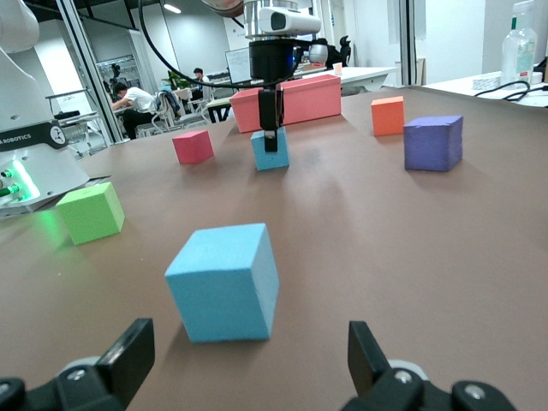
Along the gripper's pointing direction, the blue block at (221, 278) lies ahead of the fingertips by 5 cm.
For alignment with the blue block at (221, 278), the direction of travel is left.
